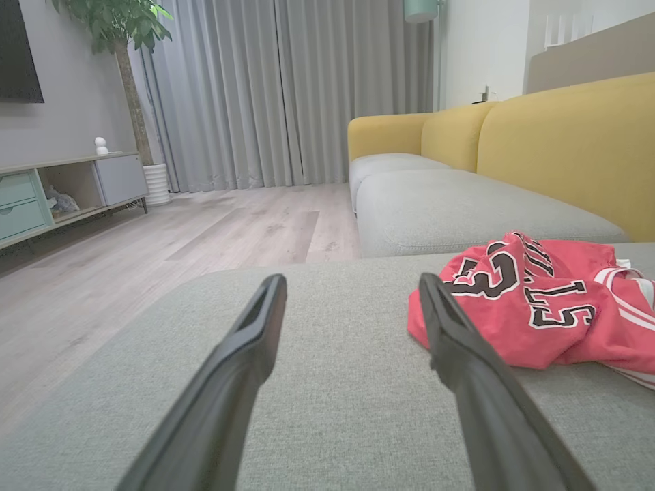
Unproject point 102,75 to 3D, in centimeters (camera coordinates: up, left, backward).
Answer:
(145.7, 191.9, -297.1)

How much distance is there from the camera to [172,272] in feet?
5.27

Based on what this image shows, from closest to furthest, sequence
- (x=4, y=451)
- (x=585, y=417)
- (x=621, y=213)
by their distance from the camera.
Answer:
(x=585, y=417) → (x=4, y=451) → (x=621, y=213)

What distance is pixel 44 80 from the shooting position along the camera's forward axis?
93.81 inches

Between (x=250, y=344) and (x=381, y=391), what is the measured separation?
20.4cm

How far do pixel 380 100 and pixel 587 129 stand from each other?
3022mm

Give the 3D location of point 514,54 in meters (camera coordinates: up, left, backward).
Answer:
(1.076, -1.048, -1.809)

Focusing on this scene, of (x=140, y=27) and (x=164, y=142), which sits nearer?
(x=140, y=27)

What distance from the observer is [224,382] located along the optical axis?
0.07 m

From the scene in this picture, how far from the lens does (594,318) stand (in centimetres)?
24.6

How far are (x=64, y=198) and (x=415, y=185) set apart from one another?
2.35m

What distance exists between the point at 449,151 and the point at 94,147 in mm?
2757

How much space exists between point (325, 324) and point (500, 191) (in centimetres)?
87.2

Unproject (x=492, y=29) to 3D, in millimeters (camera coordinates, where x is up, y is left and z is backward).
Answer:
(1387, -1054, -2074)

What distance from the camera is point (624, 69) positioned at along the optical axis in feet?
3.54

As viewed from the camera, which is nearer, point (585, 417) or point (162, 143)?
point (585, 417)

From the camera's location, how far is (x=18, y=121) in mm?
2175

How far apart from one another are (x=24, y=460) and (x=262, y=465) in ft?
0.61

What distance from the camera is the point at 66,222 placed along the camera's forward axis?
2080 mm

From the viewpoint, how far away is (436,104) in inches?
134.51

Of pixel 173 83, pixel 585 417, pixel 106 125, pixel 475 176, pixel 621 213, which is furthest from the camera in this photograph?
pixel 173 83

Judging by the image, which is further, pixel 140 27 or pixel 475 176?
pixel 140 27

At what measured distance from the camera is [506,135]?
134.5 centimetres
